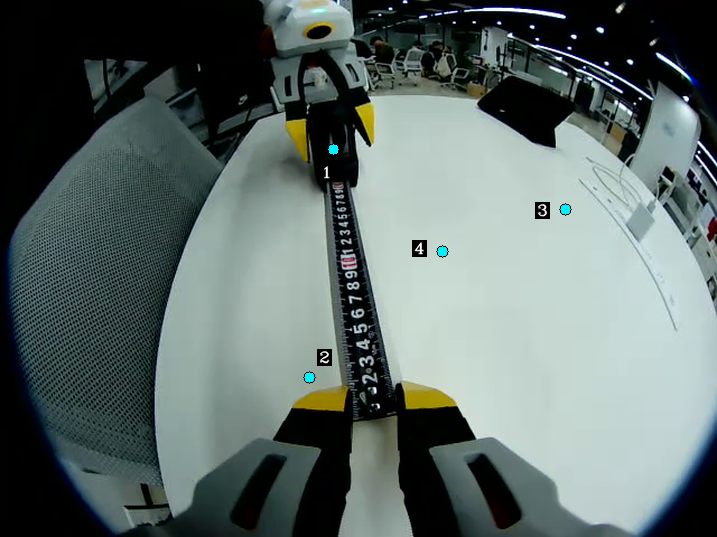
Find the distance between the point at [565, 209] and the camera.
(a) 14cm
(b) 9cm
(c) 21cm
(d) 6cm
(c) 21cm
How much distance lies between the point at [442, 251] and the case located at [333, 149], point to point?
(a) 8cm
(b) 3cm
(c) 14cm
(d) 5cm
(c) 14cm
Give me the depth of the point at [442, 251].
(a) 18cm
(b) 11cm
(a) 18cm
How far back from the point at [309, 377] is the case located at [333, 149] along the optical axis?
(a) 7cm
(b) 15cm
(a) 7cm
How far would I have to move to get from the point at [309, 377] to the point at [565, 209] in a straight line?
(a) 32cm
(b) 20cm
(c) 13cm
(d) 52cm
(a) 32cm
